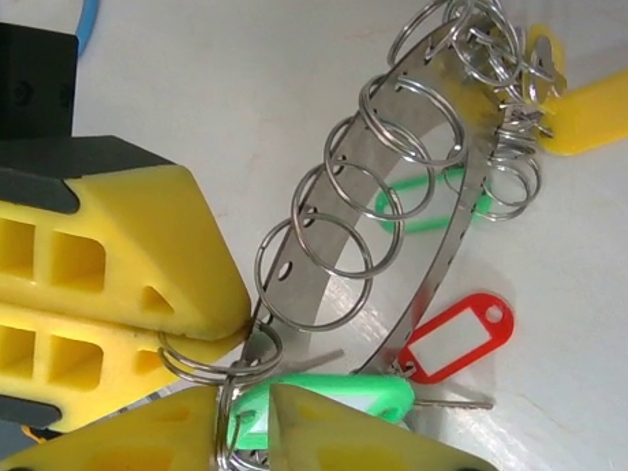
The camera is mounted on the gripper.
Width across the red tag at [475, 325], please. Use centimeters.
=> Roughly 2.3 centimetres.
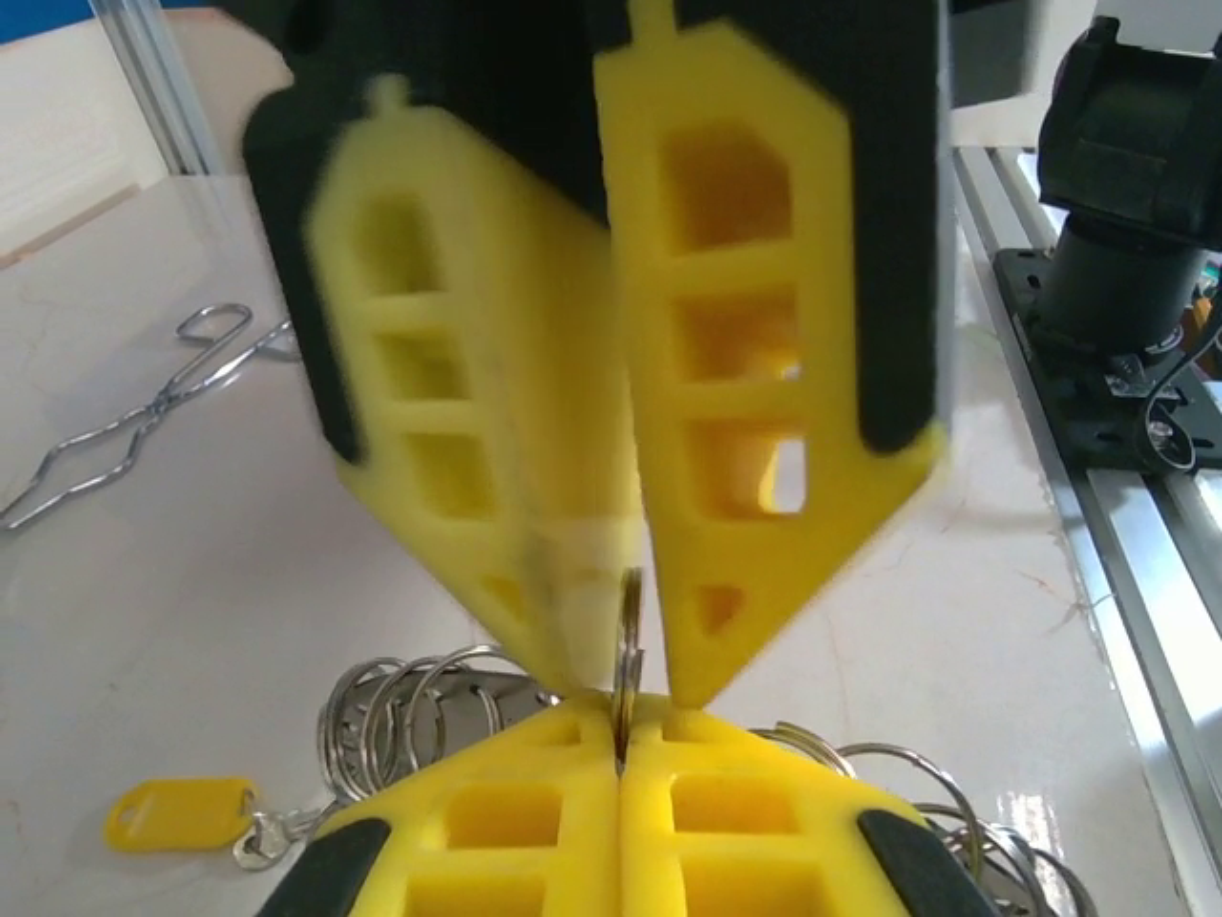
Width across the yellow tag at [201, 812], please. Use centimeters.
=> Roughly 2.2 centimetres.
